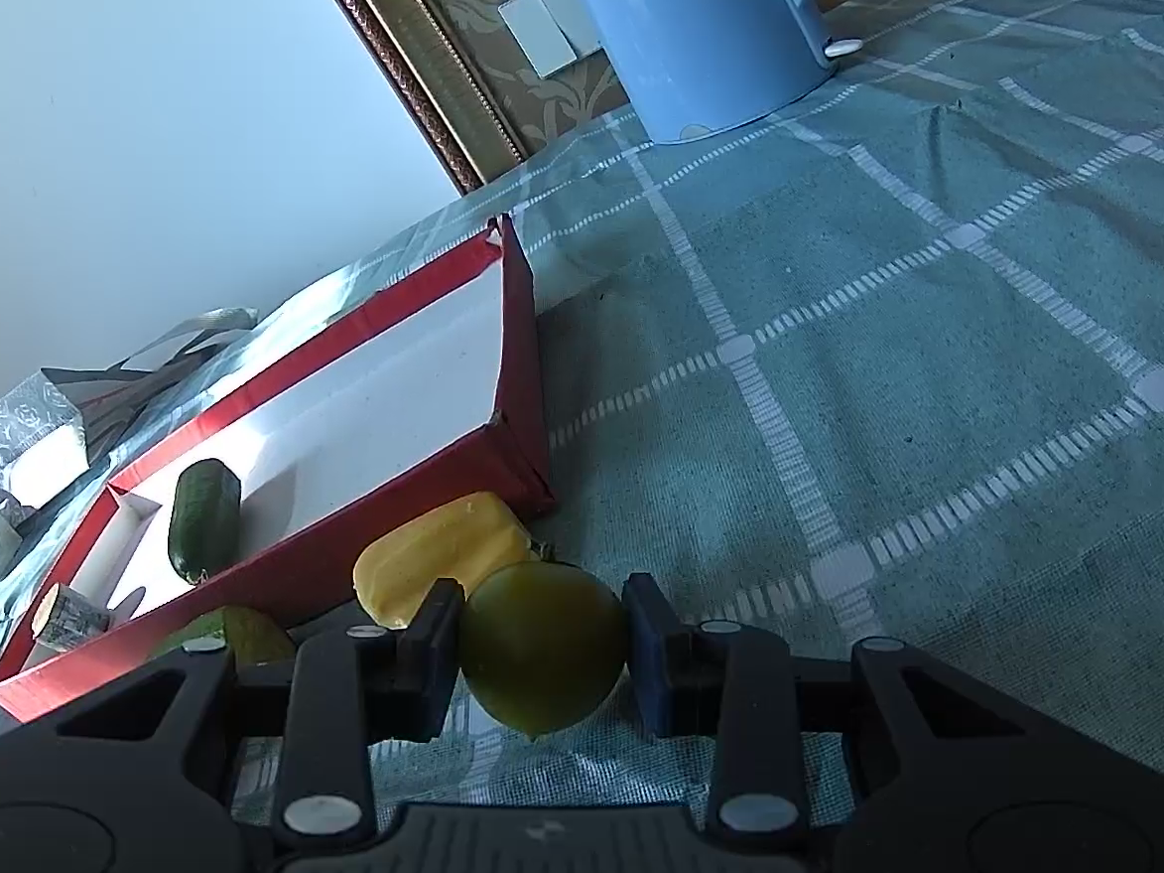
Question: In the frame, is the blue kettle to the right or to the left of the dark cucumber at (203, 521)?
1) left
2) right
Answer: 2

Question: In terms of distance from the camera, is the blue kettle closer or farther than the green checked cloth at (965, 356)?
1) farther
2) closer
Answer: 1

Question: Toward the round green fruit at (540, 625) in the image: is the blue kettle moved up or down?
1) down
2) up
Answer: 1

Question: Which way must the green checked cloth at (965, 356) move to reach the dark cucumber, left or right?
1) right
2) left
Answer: 2

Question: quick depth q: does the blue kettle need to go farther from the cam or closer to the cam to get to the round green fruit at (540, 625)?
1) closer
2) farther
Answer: 1

